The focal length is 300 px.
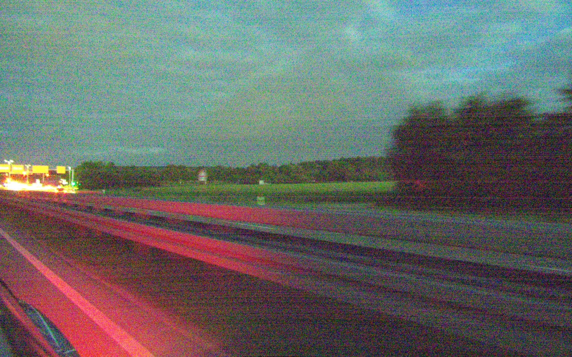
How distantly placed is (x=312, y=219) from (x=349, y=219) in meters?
2.06

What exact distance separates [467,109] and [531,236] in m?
9.95

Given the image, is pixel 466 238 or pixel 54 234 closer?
pixel 54 234

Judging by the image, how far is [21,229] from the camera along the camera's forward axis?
959cm

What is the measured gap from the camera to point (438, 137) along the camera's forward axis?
1691 centimetres

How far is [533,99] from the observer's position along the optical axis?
1562 centimetres

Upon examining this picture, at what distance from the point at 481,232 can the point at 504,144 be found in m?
7.02

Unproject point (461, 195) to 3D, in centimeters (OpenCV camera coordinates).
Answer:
(1072, 101, 1773)

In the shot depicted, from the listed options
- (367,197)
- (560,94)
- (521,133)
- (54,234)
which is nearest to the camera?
(54,234)

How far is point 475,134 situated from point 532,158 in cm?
360

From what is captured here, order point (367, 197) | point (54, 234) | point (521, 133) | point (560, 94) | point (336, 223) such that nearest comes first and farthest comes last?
point (54, 234) → point (336, 223) → point (521, 133) → point (560, 94) → point (367, 197)

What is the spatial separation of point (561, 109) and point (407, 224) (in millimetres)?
12789

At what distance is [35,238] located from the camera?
8.14 m

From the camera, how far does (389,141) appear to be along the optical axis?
19992 mm

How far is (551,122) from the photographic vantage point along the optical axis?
51.2 ft

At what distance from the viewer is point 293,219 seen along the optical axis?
16478 mm

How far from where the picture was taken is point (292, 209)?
19.7 meters

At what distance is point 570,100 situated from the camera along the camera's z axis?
17.1 m

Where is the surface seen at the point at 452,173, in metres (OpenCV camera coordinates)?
(10.04, -0.24, 17.44)

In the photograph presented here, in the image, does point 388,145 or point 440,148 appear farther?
point 388,145

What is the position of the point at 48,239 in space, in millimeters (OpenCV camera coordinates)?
(-6151, 1578, 7848)

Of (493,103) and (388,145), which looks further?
(388,145)

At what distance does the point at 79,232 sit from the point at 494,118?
20175 mm
